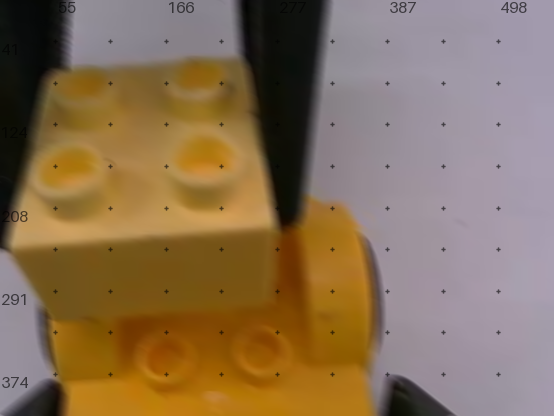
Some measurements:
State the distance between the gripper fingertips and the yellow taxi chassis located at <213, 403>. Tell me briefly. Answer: 1.5 centimetres away.
